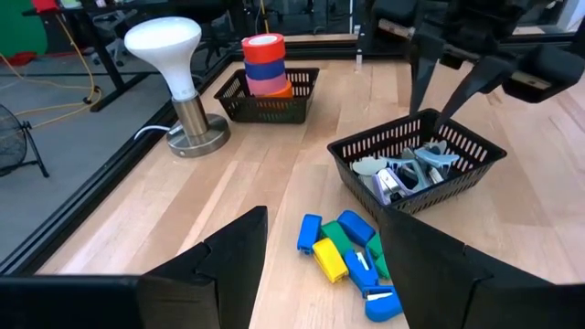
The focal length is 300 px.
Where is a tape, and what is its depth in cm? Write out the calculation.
Position in the image: (262, 46)
Opposite edges: (243, 52), (283, 45)
Size in the image = sqrt((283 - 243)^2 + (52 - 45)^2) = 41 px
True size ≈ 6.0 cm
Distance from the camera = focal length * true size / size in the image = 300 * 6.0 / 41 = 43.9 cm
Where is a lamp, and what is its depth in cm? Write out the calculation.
Position in the image: (161, 40)
Opposite edges: (154, 19), (213, 150)
Size in the image = sqrt((213 - 154)^2 + (150 - 19)^2) = 144 px
True size ≈ 18.6 cm
Distance from the camera = focal length * true size / size in the image = 300 * 18.6 / 144 = 38.8 cm
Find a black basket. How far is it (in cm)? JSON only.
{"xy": [380, 142], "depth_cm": 36.7}
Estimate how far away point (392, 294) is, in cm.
24.7
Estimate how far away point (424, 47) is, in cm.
29.2
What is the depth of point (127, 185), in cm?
41.0
